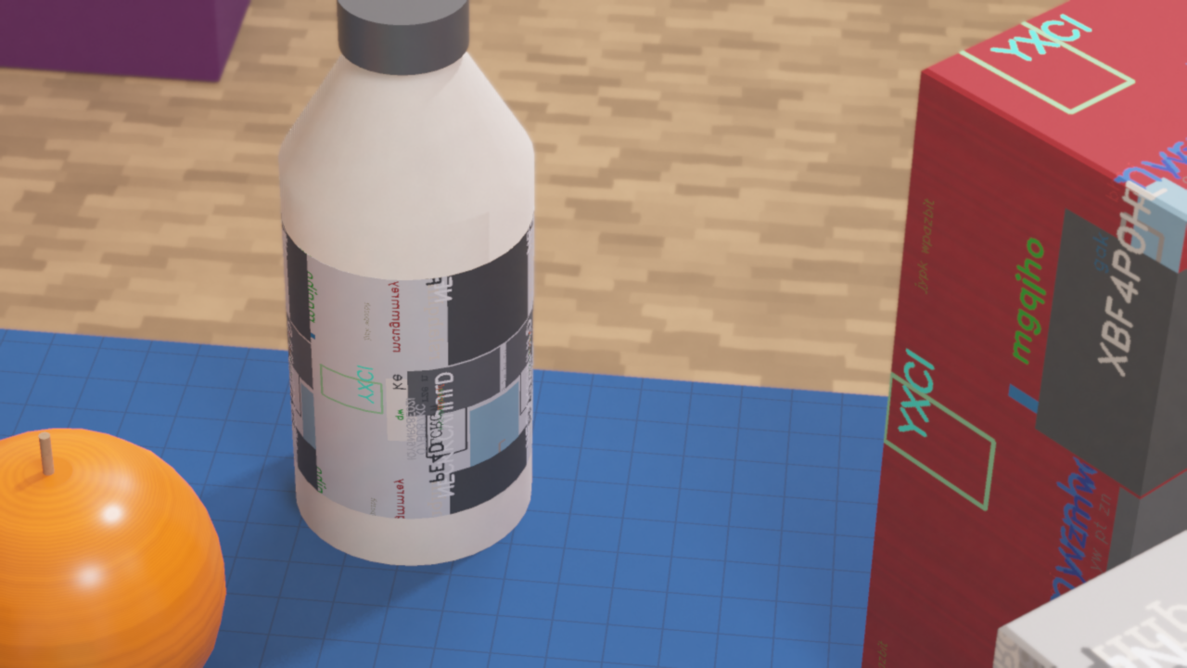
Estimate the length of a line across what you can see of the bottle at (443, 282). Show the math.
Real span ~ 5.9 cm
Edge pixels: (285, 282), (533, 282)
Span in pixels = 533 - 285 = 248 px
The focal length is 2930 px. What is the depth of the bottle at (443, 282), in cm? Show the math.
Depth = focal length * real span / span in pixels = 2930 * 5.9 / 248 = 69.7 cm
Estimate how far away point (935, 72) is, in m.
0.577
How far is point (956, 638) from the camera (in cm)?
64.2
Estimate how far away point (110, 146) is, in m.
2.076
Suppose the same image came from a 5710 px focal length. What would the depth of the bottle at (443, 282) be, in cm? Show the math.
Depth = focal length * real span / span in pixels = 5710 * 5.9 / 248 = 135.8 cm
